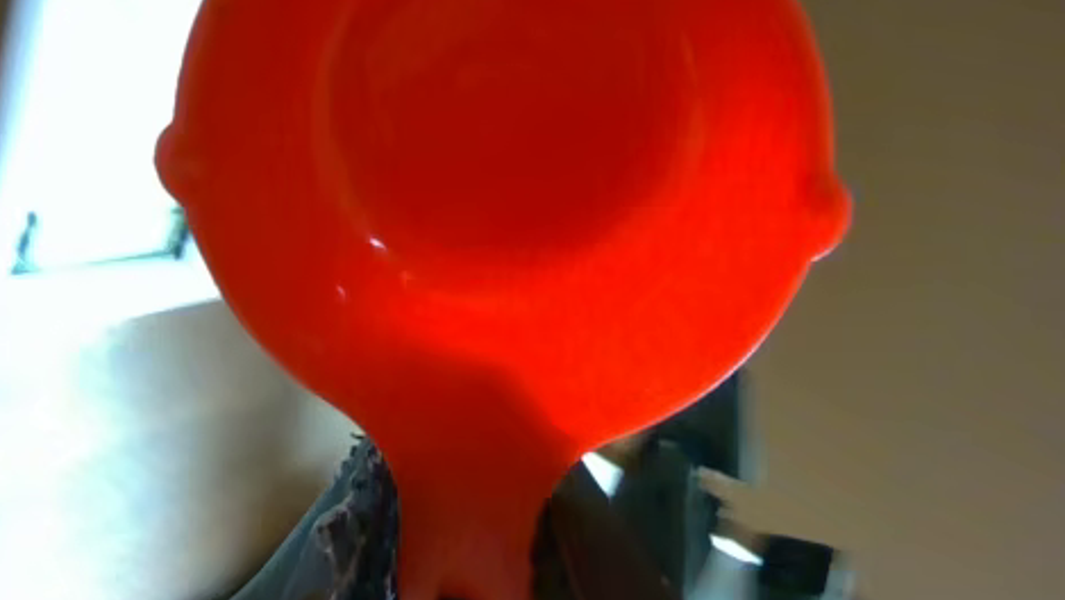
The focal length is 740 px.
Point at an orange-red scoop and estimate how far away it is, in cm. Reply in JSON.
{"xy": [496, 151], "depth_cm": 10.4}
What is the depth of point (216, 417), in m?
0.354
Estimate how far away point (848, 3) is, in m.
0.840
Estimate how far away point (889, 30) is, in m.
0.820
